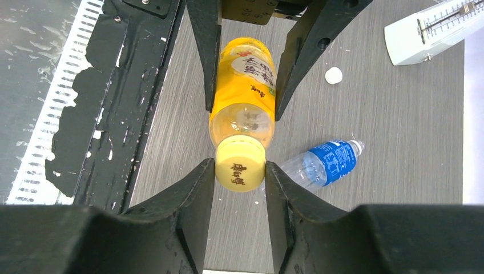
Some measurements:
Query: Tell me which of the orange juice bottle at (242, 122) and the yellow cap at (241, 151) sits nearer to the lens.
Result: The yellow cap.
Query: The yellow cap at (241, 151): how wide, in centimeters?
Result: 2.8 cm.
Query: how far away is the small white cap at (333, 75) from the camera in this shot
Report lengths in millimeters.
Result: 484 mm.
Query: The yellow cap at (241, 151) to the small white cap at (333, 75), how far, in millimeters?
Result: 411 mm.
